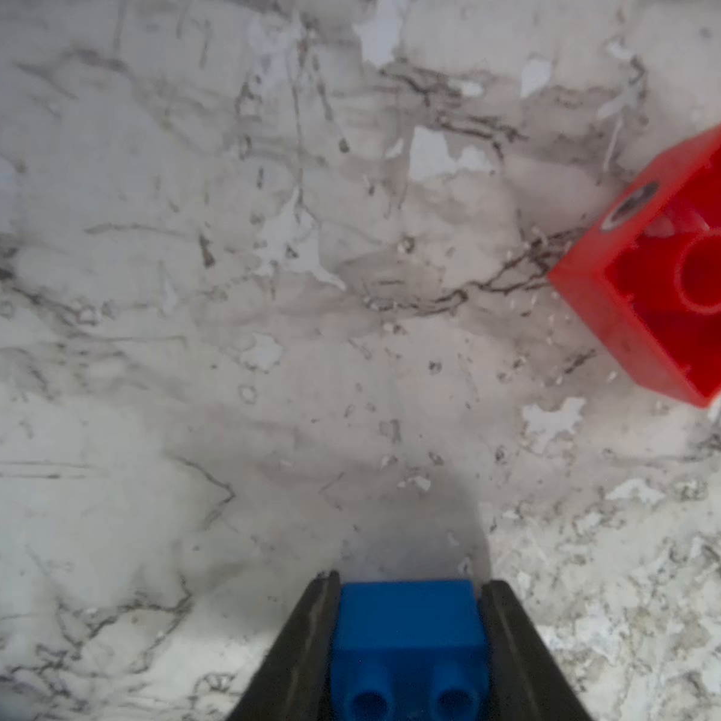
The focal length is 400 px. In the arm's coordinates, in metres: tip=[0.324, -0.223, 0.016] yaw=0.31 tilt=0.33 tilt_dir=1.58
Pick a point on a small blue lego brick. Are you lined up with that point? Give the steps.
Small blue lego brick: at (407, 631)
Going straight down, the gripper lands at: (402, 596)
Offset right in the image ≈ -0.001 m
Offset up in the image ≈ 0.003 m
Image right, in the arm's axes = (cos(yaw), sin(yaw)) = (cos(0.31), sin(0.31)) = (0.952, 0.305)
Image up, in the arm's axes = (-sin(yaw), cos(yaw)) = (-0.305, 0.952)
Move = offset right × image right + offset up × image up = -0.001 × (0.952, 0.305) + 0.003 × (-0.305, 0.952) = (-0.002, 0.003) m
New position = tip + move = (0.324, -0.223) + (-0.002, 0.003) = (0.322, -0.220) m
Distance to move = √((-0.002)² + 0.003²) = 0.004 m
Lined up (within 0.02 m)? 0.004 < 0.02, so yes
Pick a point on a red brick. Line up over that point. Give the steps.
Red brick: at (694, 263)
Going straight down, the gripper lands at: (402, 596)
Offset right in the image ≈ 0.051 m
Offset up in the image ≈ 0.071 m
Image right, in the arm's axes = (cos(yaw), sin(yaw)) = (cos(0.31), sin(0.31)) = (0.952, 0.305)
Image up, in the arm's axes = (-sin(yaw), cos(yaw)) = (-0.305, 0.952)
Move = offset right × image right + offset up × image up = 0.051 × (0.952, 0.305) + 0.071 × (-0.305, 0.952) = (0.027, 0.083) m
New position = tip + move = (0.324, -0.223) + (0.027, 0.083) = (0.351, -0.140) m
Distance to move = √(0.027² + 0.083²) = 0.087 m
Lined up to begin with (within 0.02 m)? 0.087 ≥ 0.02, so no
